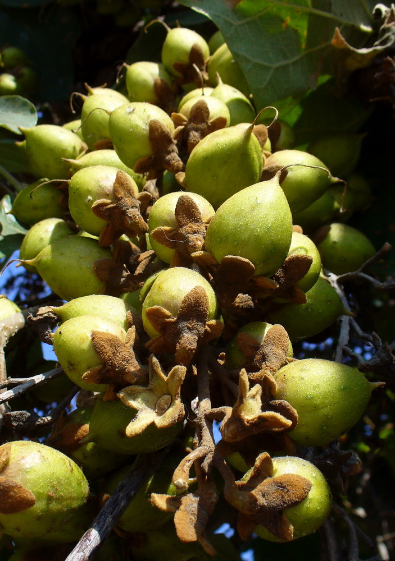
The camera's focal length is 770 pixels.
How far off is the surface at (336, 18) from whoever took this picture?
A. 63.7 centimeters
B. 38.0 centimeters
B
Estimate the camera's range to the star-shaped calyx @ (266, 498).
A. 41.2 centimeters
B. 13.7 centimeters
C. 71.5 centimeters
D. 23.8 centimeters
D
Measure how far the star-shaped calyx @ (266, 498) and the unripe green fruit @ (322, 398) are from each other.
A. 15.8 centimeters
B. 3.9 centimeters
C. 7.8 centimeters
B
